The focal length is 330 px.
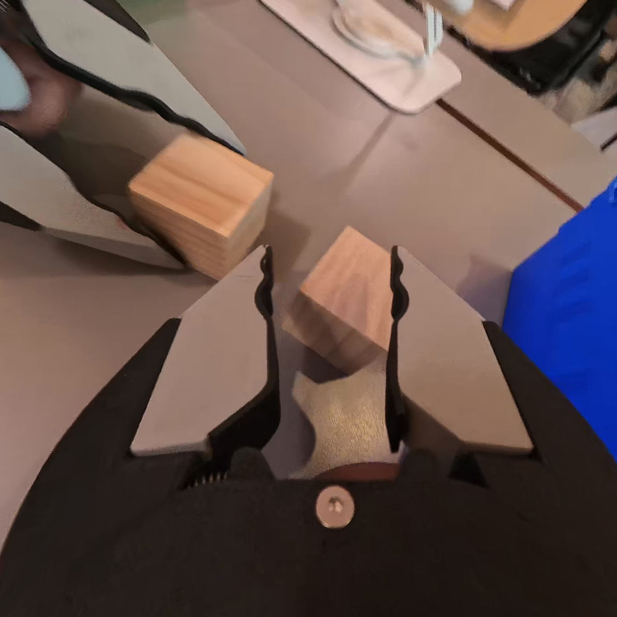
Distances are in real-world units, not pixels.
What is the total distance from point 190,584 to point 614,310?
0.183 metres

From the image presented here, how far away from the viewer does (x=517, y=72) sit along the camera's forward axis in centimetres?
136.4

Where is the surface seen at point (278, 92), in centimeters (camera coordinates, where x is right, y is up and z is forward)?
(-2.6, 19.5, 28.3)

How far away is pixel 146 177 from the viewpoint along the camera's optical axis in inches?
6.13

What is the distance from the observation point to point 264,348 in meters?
0.085

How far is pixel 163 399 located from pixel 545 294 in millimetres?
226

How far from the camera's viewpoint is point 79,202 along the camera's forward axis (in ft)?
0.490

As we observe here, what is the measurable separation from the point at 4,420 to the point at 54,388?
1.9 cm

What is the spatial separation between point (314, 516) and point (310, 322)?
0.123 meters

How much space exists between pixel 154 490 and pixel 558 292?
0.731 ft

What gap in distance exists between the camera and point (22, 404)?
0.158m

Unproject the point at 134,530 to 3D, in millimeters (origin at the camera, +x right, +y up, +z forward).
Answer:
(-24, -31, 52)

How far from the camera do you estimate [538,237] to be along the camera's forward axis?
0.297m

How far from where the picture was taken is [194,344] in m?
0.087

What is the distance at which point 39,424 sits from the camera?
15.7 cm

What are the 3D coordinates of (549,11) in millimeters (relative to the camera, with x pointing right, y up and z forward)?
(166, 204, 196)

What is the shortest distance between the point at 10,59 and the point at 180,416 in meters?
0.175

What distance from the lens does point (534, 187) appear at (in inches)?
13.02
